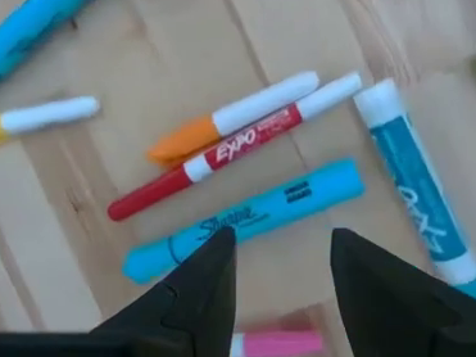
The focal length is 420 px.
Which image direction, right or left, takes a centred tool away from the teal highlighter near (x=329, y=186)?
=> left
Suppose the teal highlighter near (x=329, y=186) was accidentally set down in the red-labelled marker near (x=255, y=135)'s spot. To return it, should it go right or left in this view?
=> right
